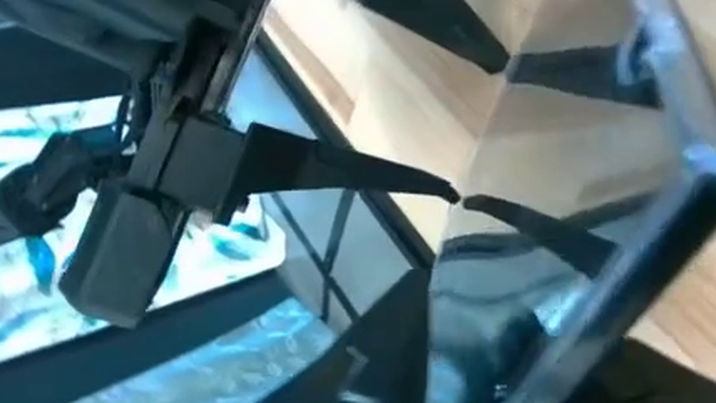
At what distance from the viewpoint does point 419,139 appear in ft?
0.730

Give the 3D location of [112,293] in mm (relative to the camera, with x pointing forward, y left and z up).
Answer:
(138, 58, -22)

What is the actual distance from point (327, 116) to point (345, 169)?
0.128 meters

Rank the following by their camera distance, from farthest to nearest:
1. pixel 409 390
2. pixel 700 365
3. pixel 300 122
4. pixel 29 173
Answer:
pixel 29 173
pixel 300 122
pixel 700 365
pixel 409 390

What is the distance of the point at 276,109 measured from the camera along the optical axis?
1.086 feet

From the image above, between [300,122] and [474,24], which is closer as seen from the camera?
[474,24]

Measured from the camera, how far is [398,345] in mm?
73

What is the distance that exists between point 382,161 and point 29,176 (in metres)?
0.470

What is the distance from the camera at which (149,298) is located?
0.141m

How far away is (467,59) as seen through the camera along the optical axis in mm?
184

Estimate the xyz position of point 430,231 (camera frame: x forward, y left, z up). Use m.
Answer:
(0.233, -0.031, -0.013)

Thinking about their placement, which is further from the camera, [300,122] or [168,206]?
[300,122]

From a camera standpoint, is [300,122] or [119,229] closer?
[119,229]

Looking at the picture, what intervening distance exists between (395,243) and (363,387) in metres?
0.197

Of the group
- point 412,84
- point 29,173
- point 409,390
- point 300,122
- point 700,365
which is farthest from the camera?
point 29,173

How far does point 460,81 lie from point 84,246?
0.127 meters

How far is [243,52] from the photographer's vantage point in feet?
0.517

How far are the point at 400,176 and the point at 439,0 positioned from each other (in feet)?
0.180

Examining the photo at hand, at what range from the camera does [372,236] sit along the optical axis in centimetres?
27.6

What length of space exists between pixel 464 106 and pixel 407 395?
14.6 cm

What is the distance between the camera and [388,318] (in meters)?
0.083

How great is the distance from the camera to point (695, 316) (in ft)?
0.428

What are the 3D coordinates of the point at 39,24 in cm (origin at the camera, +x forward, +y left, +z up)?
(14.3, 7.7, 4.3)
